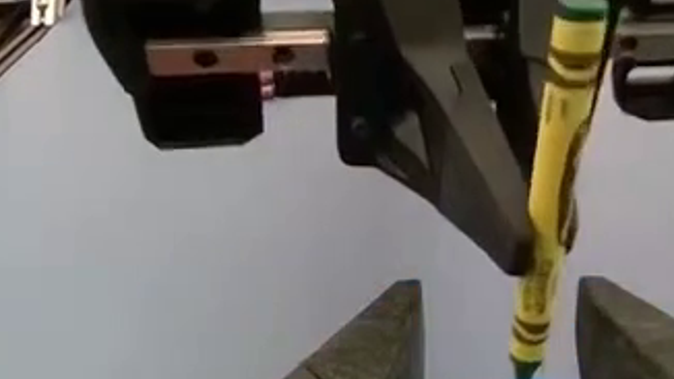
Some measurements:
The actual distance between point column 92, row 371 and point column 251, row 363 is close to 6.9cm.
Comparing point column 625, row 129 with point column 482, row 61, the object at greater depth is point column 625, row 129.
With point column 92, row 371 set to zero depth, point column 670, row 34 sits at -12.5cm.
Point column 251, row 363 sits 30.8cm from the camera.
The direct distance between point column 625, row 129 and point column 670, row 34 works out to 26.9cm.
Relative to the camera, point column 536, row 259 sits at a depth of 13.1cm.
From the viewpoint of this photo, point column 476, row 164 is 13.9cm away.
